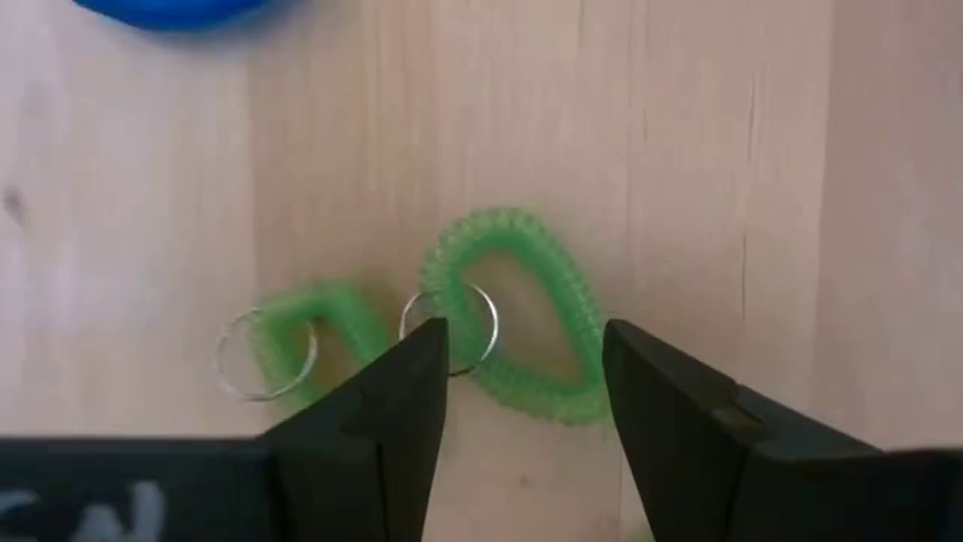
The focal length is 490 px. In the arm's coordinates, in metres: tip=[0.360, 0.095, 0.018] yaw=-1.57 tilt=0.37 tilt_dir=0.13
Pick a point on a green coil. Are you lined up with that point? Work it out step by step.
Green coil: pixel (500, 231)
Where the gripper would land: (525, 344)
Offset right in the picture ~ -0.007 m
Offset up in the picture ~ 0.028 m
Picture right, in the arm's axes = (cos(yaw), sin(yaw)) = (cos(-1.57), sin(-1.57)) = (0.001, -1.000)
Picture up, in the arm's axes = (-sin(yaw), cos(yaw)) = (1.000, 0.001)
Move = offset right * picture right + offset up * picture up = -0.007 * (0.001, -1.000) + 0.028 * (1.000, 0.001) = (0.028, 0.007) m
Goal = tip + move = (0.360, 0.095) + (0.028, 0.007) = (0.388, 0.102) m
Distance to move = sqrt(0.028**2 + 0.007**2) = 0.029 m
Lined up (within 0.02 m)? 0.029 >= 0.02, so no
